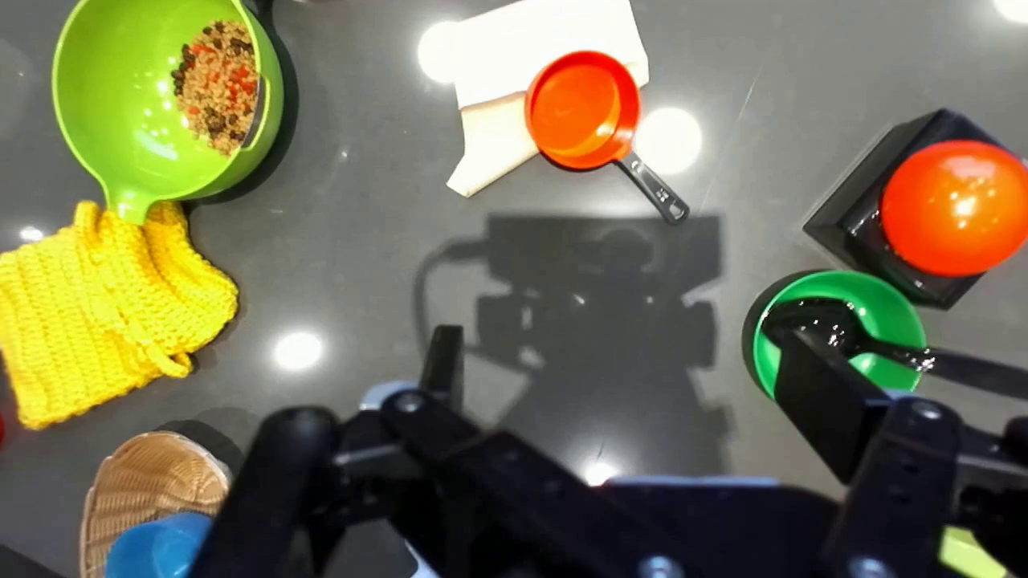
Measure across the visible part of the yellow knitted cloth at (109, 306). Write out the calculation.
Physical size ≈ 17.3 cm
Endpoints: (75, 211), (139, 386)
Apparent size = √((139 − 75)² + (386 − 211)²) = 186 px
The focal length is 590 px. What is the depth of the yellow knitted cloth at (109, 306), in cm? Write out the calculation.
Distance from the camera = focal length × physical size / apparent size = 590 × 17.3 / 186 = 54.9 cm
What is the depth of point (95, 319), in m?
0.548
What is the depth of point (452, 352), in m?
0.140
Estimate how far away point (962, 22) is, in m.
0.484
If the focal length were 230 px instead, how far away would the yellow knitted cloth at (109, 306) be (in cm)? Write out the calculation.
Distance from the camera = focal length × physical size / apparent size = 230 × 17.3 / 186 = 21.4 cm
